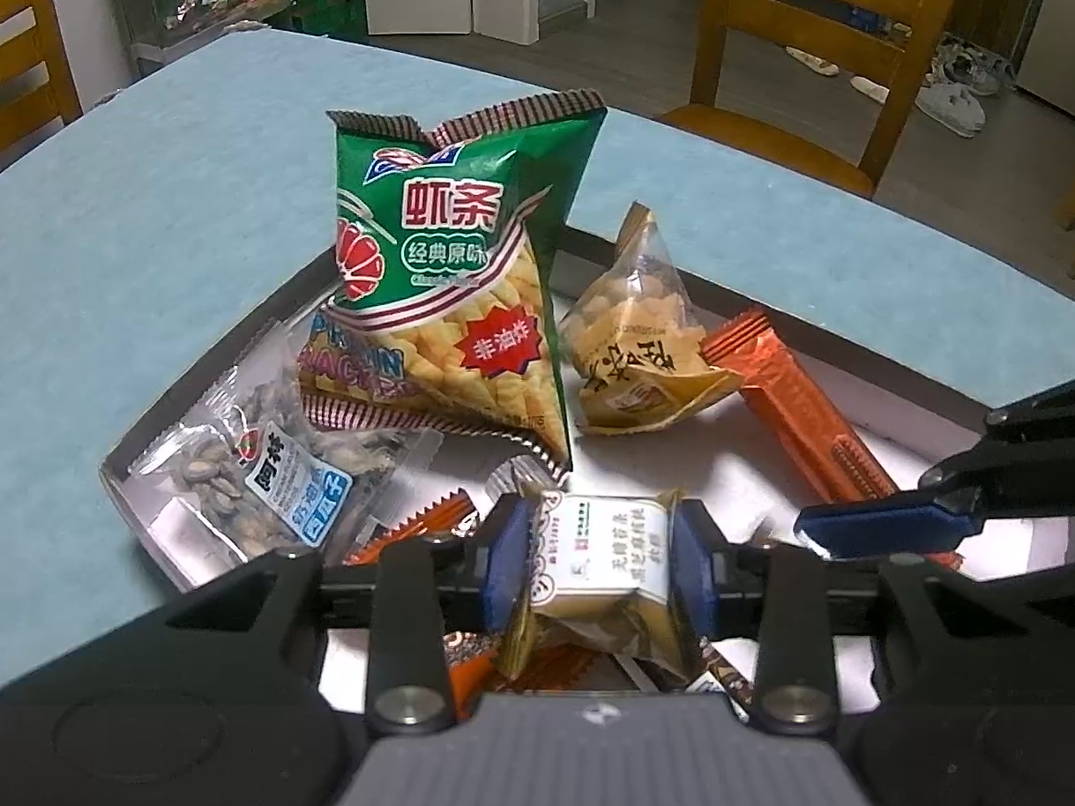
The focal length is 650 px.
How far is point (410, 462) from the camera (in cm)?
20.0
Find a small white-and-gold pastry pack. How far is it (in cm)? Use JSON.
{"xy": [606, 553], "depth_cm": 12.2}
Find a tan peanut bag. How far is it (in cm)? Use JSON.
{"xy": [641, 350], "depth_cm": 21.3}
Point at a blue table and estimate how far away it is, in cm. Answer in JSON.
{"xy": [59, 262], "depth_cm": 30.2}
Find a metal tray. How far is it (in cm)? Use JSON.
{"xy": [1047, 544], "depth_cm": 20.0}
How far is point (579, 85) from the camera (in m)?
2.185
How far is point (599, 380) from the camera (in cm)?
21.4
